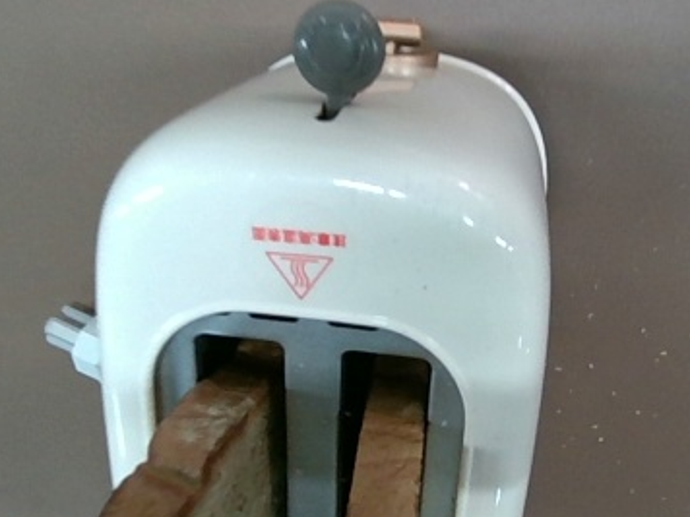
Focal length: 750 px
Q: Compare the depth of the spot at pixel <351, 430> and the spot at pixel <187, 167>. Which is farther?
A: The spot at pixel <351, 430>
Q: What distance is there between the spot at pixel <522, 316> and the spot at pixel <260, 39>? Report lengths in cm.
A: 20.1 centimeters
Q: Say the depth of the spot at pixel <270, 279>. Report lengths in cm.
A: 19.9 centimeters
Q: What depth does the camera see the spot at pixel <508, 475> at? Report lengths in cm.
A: 21.1 centimeters
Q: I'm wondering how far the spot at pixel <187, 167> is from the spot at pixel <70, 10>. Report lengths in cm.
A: 19.7 centimeters
